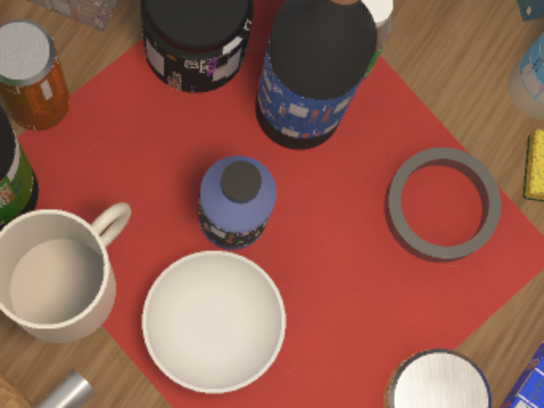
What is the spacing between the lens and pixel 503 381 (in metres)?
1.005

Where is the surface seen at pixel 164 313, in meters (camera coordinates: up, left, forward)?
(-0.090, 0.088, 0.982)

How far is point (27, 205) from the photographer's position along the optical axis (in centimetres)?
97.0

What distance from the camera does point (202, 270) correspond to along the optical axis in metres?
0.988

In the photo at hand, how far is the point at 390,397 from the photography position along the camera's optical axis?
3.157 ft

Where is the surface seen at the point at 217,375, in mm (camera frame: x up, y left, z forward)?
(-140, 45, 974)

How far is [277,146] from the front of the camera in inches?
40.57

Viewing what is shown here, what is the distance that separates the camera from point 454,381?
3.170 ft

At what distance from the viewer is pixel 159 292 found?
0.974m

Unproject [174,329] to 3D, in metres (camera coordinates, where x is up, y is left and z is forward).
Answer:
(-0.104, 0.081, 0.986)

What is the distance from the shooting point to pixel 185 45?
3.031 ft

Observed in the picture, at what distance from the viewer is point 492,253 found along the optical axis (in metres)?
1.027
